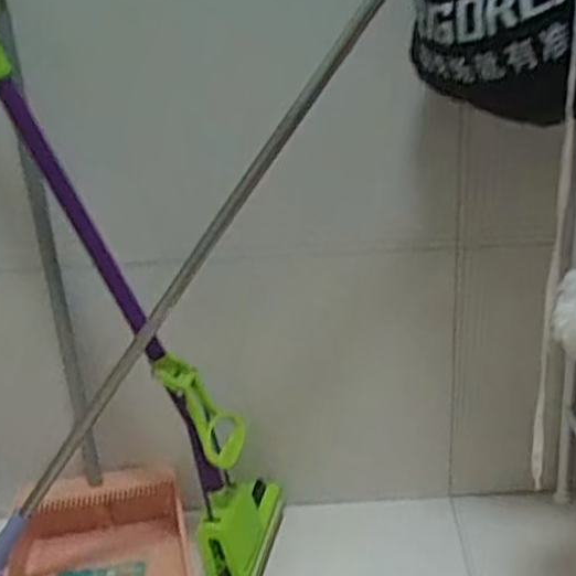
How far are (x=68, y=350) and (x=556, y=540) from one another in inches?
29.20

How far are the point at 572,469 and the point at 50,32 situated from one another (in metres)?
0.93

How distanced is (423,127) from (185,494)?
62.2cm

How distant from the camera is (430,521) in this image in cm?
117.7

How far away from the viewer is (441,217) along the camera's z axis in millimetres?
1090

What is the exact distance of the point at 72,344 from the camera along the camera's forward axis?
1.10 meters

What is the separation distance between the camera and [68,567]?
3.767ft

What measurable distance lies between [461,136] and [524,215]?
0.20 metres

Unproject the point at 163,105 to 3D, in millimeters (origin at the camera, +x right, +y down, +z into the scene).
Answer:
(-146, -215, 964)

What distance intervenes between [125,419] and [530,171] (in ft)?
2.09

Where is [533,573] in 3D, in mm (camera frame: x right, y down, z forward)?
(349, 406, 1130)

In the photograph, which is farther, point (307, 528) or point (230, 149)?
point (307, 528)

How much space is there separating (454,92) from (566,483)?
0.66m

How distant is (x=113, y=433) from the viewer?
1.15 metres

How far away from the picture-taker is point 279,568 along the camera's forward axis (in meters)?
1.12

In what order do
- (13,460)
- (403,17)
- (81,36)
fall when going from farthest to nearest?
(13,460)
(81,36)
(403,17)

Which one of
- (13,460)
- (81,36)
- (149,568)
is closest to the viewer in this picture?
(81,36)

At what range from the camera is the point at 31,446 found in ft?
4.08

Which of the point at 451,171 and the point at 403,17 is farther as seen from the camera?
the point at 451,171

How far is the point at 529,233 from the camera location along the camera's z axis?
1.09 metres

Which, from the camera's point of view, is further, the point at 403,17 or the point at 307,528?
the point at 307,528

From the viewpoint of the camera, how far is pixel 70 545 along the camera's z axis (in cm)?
116.1

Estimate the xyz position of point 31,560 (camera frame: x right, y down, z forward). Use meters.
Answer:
(-0.366, 0.388, 1.149)
